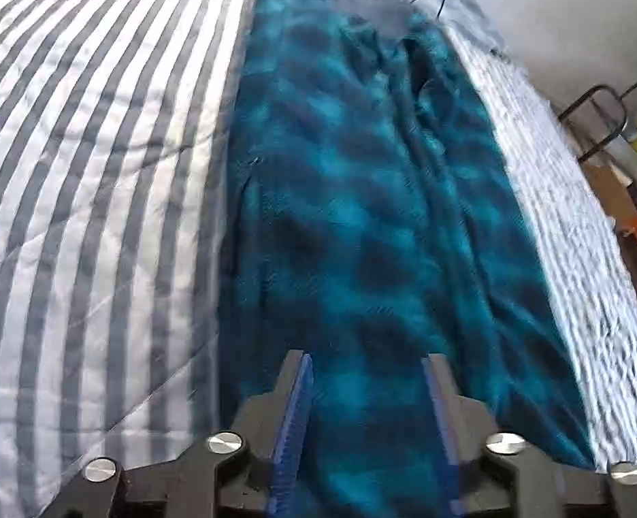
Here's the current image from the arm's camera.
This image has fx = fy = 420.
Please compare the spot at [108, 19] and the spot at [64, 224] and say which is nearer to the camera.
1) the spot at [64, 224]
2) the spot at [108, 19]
1) the spot at [64, 224]

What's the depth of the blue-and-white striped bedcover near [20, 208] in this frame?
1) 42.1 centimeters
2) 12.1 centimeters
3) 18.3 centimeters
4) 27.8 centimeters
3) 18.3 centimeters

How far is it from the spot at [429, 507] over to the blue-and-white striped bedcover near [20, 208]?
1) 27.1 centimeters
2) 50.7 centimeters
1) 27.1 centimeters

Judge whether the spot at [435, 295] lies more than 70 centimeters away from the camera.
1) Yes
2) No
2) No

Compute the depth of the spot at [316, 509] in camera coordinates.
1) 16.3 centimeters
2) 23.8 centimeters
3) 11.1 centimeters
1) 16.3 centimeters

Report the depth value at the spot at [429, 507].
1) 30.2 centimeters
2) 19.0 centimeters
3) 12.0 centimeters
2) 19.0 centimeters

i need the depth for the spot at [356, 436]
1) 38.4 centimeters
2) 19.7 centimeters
2) 19.7 centimeters

